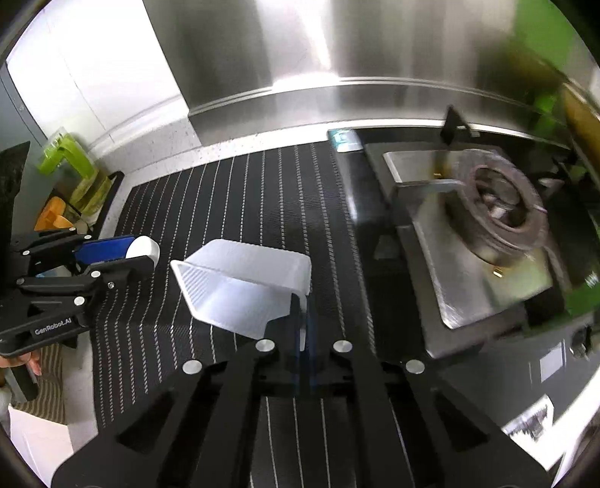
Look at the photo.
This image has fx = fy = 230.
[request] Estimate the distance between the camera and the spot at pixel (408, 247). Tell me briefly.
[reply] Roughly 178 mm.
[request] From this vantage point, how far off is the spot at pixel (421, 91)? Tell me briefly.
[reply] Around 244 mm.
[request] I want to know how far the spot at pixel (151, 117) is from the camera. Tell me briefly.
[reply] Somewhere near 255 mm.
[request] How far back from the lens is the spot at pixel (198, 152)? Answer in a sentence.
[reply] Its depth is about 303 mm.
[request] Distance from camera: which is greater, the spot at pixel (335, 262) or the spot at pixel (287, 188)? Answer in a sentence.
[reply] I'd go with the spot at pixel (287, 188).
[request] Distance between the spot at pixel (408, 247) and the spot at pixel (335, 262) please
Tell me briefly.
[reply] Estimated: 63 mm.
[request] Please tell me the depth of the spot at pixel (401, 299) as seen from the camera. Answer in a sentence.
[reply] It's about 165 mm away.
